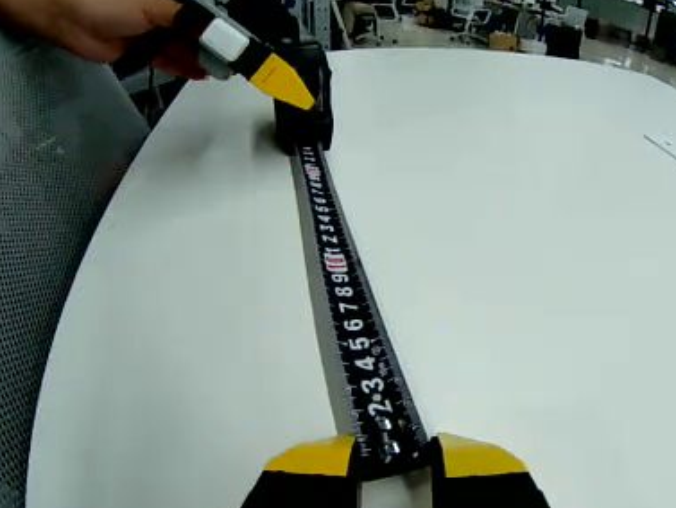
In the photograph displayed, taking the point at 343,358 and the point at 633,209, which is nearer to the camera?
the point at 343,358

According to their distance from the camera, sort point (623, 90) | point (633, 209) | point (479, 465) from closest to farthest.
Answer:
point (479, 465) → point (633, 209) → point (623, 90)

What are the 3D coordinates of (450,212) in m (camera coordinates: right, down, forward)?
(0.071, -0.026, 0.231)

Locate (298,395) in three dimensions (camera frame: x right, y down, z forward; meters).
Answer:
(-0.017, 0.057, 0.146)

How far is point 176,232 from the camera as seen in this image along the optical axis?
0.235 m

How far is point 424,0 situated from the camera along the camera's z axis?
4.435m

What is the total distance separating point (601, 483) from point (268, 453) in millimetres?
129

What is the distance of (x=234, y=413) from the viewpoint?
0.140 meters

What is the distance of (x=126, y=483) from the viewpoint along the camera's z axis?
0.114 meters

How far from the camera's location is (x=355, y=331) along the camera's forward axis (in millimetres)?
155

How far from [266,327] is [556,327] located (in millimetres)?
139

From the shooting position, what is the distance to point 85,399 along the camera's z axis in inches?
5.64

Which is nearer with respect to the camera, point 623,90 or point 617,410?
point 617,410

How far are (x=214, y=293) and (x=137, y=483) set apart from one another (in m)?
0.104

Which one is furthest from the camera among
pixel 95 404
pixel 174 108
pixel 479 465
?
pixel 174 108

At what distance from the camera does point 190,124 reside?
388 mm

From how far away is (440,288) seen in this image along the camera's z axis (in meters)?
0.184

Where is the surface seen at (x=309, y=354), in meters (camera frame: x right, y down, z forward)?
(-0.013, 0.043, 0.161)

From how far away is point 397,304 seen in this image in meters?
0.178

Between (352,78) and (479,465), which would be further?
(352,78)

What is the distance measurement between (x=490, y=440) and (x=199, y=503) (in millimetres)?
112

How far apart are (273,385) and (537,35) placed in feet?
16.163

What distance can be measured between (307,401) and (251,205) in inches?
5.82
